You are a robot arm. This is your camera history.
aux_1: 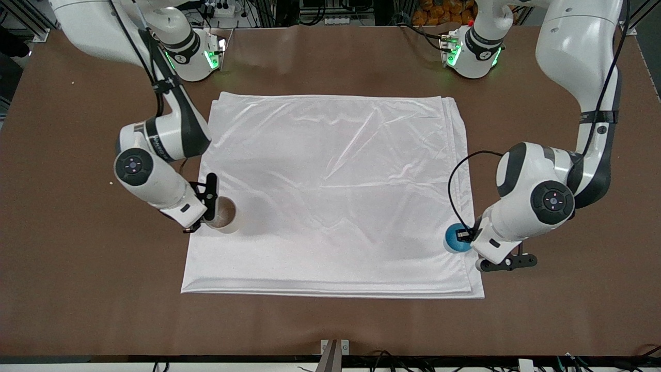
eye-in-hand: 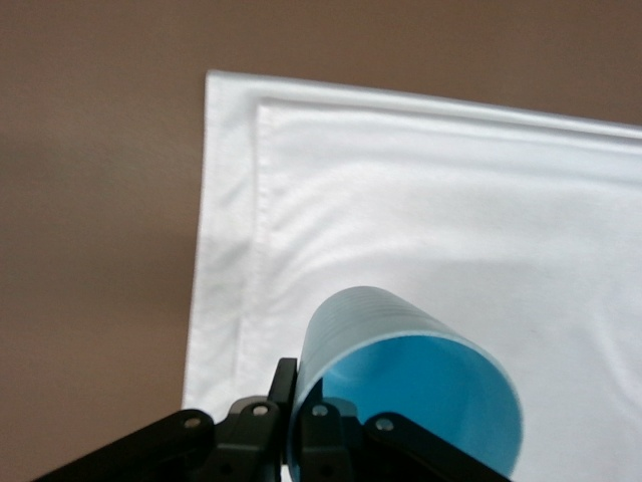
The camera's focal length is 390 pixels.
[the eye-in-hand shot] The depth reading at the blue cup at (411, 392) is 197 mm.
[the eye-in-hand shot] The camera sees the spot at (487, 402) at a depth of 152 mm.
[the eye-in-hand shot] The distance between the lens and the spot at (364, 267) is 316 mm.
